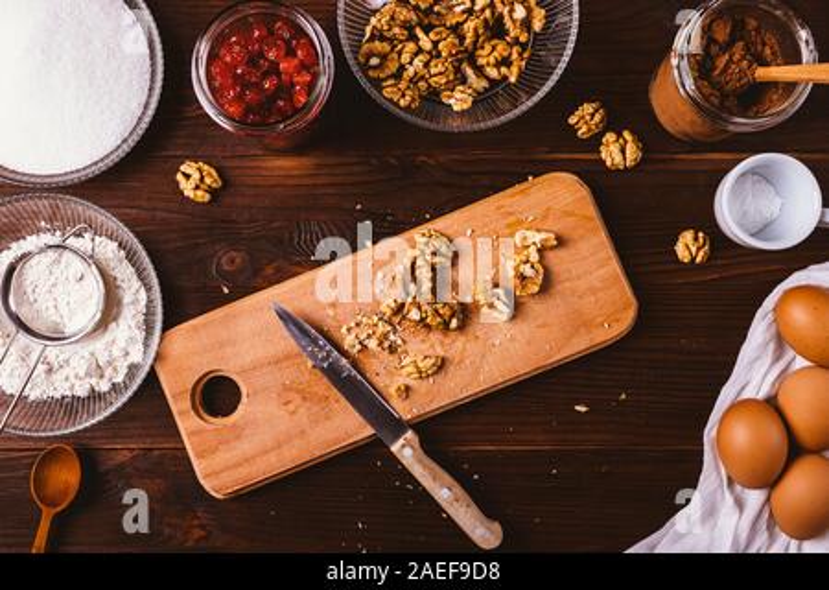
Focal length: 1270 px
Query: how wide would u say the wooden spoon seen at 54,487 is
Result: 31 mm
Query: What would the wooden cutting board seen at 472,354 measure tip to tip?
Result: 306 mm
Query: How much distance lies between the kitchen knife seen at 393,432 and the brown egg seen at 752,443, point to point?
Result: 225 mm
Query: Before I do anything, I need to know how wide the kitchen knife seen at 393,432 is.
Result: 19 mm
